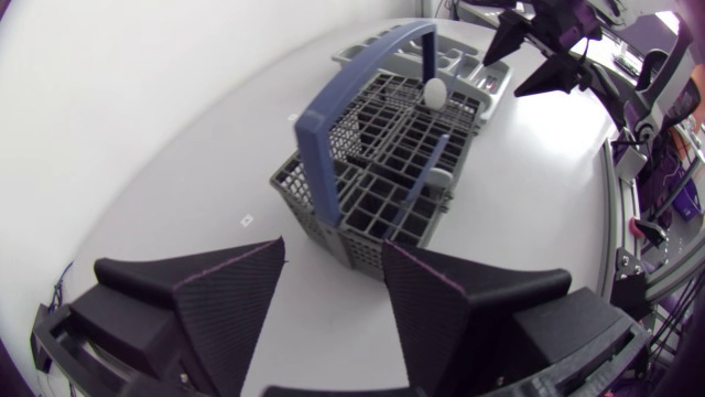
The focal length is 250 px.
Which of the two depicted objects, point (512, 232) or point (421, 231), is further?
point (512, 232)

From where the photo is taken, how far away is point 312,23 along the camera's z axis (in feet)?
2.377

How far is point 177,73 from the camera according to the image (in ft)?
1.547

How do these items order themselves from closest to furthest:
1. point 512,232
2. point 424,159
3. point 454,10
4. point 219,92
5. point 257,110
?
1. point 424,159
2. point 512,232
3. point 257,110
4. point 219,92
5. point 454,10

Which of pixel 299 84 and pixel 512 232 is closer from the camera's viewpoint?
pixel 512 232

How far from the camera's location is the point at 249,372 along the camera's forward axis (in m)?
0.214

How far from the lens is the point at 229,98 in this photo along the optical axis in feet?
1.940

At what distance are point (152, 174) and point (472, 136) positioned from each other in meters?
0.621

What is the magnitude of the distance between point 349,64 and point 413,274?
0.422ft

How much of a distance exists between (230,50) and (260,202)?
46.1cm

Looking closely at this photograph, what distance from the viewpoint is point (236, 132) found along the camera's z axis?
1.597 ft

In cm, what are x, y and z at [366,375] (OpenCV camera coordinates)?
(2.6, 20.6, 20.4)

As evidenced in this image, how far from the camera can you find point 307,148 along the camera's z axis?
138mm

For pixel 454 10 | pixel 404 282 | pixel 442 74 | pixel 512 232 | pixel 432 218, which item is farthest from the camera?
pixel 454 10

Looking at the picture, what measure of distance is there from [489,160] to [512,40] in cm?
19.1

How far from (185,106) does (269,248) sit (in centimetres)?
61.4

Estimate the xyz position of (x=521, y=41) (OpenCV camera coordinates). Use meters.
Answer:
(0.253, -0.195, 0.244)

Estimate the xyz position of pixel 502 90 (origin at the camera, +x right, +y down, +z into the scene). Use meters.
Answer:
(0.324, -0.179, 0.406)

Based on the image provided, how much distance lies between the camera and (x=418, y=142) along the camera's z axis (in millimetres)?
228

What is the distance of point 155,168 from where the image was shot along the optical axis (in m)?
0.472

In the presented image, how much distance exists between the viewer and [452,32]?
2.269 feet

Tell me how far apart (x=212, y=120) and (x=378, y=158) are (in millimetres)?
489

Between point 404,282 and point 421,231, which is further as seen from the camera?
point 421,231
